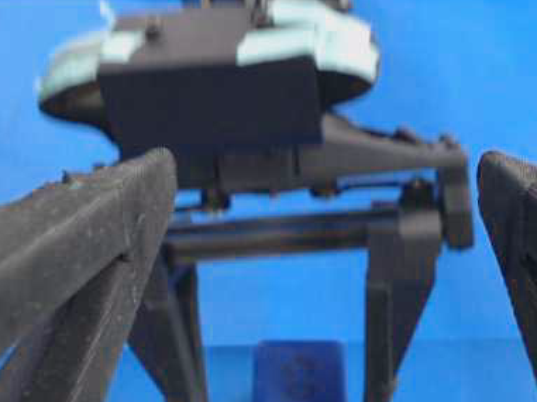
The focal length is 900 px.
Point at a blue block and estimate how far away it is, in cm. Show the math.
Location: (299, 375)
Edge pixels: (254, 391), (344, 391)
Apparent size = 344 - 254 = 90 px
True size: about 3.6 cm
Distance from the camera = focal length * true size / apparent size = 900 * 3.6 / 90 = 36.0 cm
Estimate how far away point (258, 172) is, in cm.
27.5
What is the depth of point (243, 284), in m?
0.446
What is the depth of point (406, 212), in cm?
29.0
